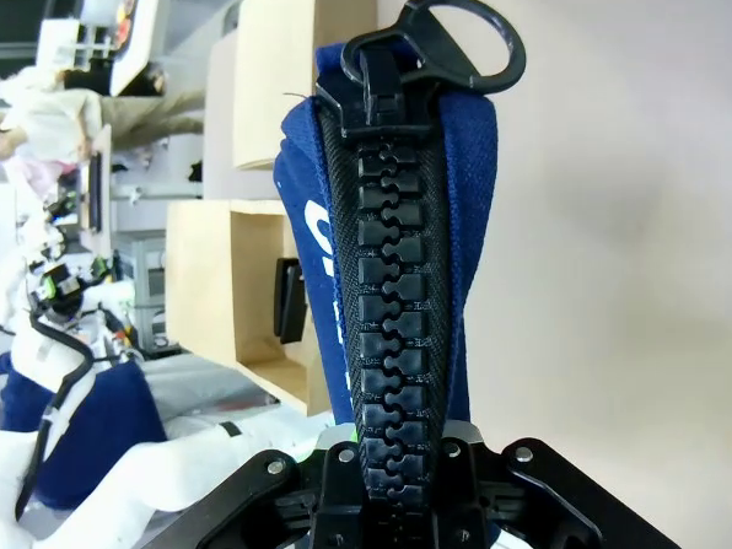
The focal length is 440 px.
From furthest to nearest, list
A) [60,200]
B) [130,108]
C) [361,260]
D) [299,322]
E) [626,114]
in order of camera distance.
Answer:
[130,108], [60,200], [299,322], [626,114], [361,260]

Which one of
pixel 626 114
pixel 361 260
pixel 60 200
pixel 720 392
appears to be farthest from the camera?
pixel 60 200

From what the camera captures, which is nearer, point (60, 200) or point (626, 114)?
point (626, 114)

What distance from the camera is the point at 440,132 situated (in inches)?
3.71

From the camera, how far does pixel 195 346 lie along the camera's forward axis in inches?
26.34

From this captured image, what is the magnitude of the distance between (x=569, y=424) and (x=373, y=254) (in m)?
0.34

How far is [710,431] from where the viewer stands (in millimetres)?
249

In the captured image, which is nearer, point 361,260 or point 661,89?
point 361,260

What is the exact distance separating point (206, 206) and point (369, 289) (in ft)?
1.93

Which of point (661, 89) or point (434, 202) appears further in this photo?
point (661, 89)

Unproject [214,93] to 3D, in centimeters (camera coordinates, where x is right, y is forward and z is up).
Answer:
(-29.8, 80.2, 35.6)

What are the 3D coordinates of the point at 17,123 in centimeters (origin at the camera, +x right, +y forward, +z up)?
(-189.2, 181.5, 83.8)

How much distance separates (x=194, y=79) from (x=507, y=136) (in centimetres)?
311.2

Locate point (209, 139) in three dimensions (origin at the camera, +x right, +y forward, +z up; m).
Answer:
(-0.309, 0.825, 0.268)

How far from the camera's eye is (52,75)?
3041 millimetres

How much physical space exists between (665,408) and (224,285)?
54.6cm

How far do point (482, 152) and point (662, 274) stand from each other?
26.5 cm

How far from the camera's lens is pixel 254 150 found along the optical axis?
506 mm

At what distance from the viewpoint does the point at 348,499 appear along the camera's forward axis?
3.64 inches

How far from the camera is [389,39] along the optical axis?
0.337 ft

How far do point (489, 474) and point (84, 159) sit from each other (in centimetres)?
261.4

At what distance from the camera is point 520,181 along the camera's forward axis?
1.195 ft

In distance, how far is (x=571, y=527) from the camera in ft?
0.27
